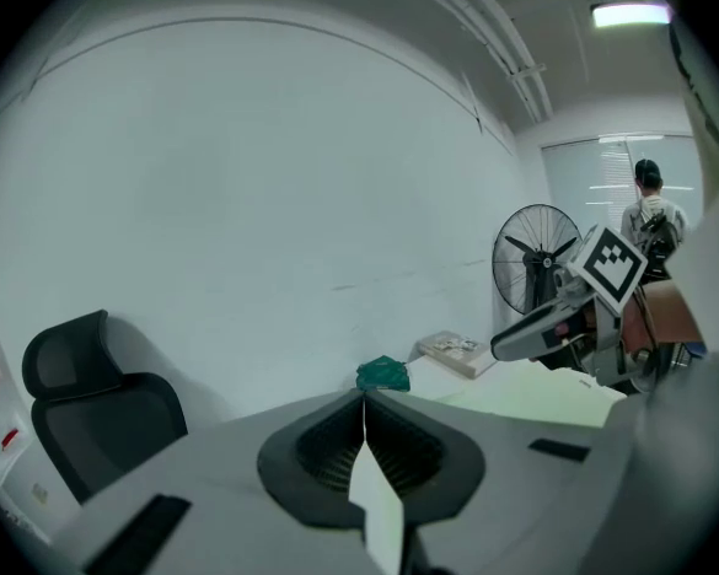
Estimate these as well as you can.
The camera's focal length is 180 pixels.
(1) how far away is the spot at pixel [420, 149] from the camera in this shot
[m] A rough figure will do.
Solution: 0.69 metres
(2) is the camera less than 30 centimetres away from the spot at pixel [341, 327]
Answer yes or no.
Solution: no
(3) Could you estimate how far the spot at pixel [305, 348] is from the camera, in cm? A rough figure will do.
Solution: 51 centimetres
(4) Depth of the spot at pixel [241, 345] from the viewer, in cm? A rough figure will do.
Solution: 42 centimetres
